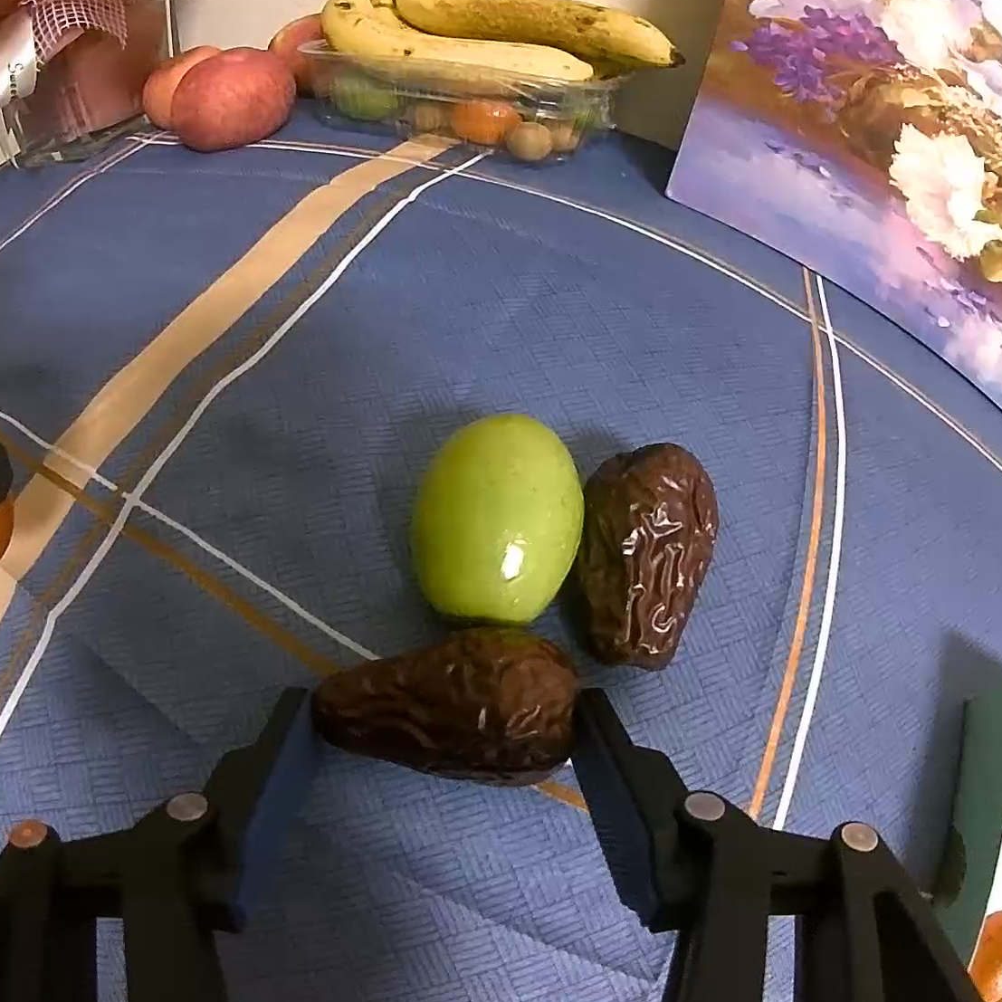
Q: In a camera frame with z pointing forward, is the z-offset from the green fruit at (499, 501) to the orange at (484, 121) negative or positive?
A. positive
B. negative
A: A.
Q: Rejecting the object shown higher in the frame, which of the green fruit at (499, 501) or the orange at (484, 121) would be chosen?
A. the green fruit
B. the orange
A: A.
